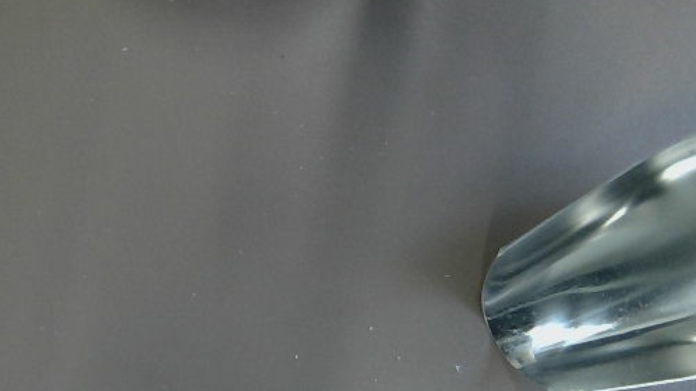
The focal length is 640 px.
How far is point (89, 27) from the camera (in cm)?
32.0
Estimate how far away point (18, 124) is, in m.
0.32
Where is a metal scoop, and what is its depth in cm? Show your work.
Pixel: (628, 291)
Endpoints: (614, 178), (644, 384)
Size in pixels = sqrt((644 - 614)^2 + (384 - 178)^2) = 208 px
Real size ≈ 9.2 cm
Distance from the camera = focal length * real size / size in pixels = 640 * 9.2 / 208 = 28.3 cm
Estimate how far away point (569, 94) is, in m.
0.31
